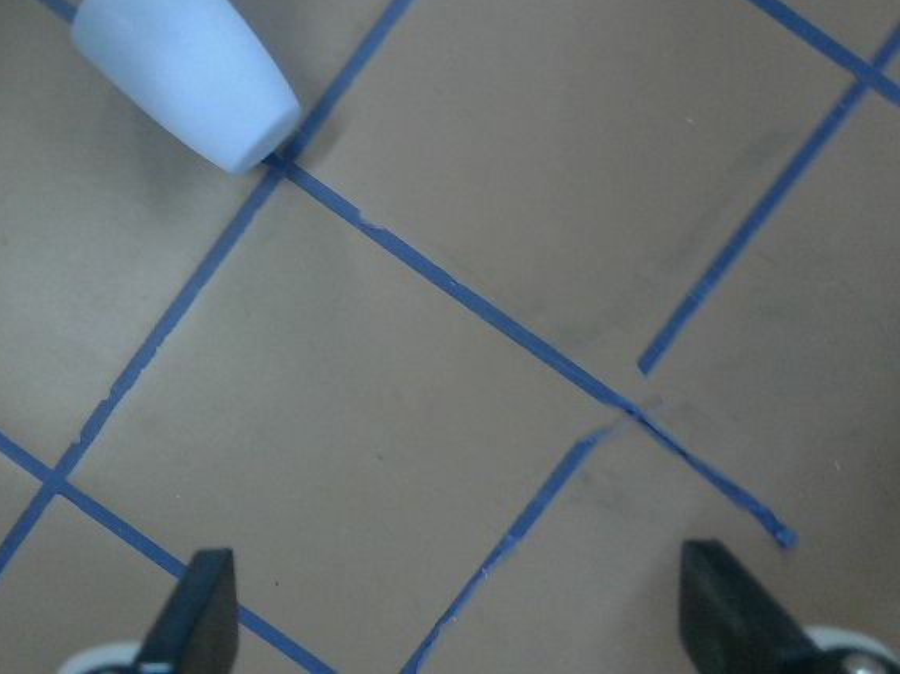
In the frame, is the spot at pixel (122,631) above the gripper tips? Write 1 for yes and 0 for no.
0
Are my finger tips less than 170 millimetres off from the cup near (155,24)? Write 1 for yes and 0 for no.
0
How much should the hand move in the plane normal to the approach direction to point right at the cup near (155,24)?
left: 135 millimetres / up: 172 millimetres
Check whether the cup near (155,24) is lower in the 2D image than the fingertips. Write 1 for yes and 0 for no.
0
